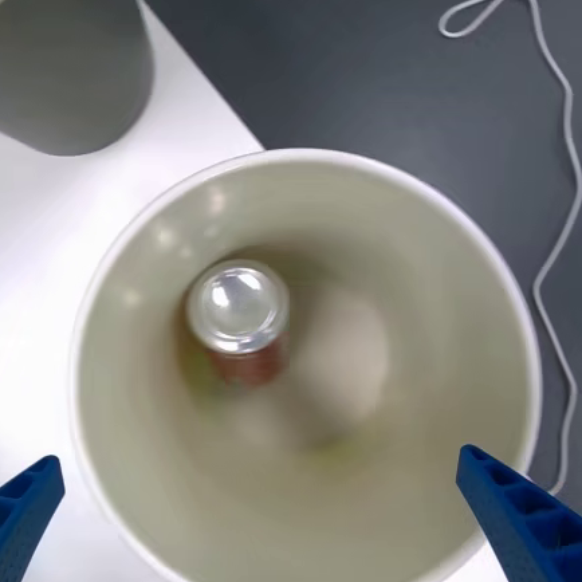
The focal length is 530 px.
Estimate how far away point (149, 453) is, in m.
0.294
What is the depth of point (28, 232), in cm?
50.3
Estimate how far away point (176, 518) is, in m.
0.270
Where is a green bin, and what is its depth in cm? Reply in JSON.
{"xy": [120, 444], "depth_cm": 27.0}
